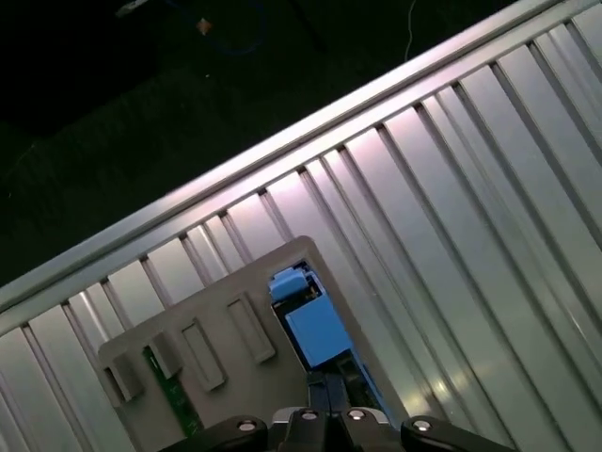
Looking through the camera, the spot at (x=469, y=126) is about thirty-three centimetres away.
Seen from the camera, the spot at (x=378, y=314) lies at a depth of thirty-two centimetres.
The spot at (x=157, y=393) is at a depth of thirty-one centimetres.
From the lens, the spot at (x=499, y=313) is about thirty-two centimetres away.
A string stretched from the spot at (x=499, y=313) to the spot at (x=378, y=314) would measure ten centimetres.
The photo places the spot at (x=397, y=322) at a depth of thirty-two centimetres.
